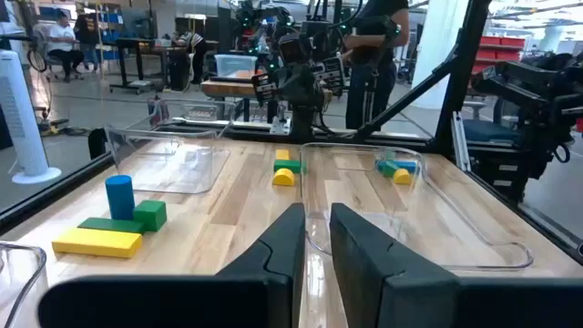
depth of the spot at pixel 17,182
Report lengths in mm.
2129 mm
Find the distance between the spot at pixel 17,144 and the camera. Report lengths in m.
2.106 m
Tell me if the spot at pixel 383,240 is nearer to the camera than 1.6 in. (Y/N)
N
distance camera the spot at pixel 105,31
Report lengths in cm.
394.7 cm
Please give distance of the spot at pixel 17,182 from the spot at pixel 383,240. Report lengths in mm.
2892 mm
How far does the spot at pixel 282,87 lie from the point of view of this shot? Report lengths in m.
0.546 m
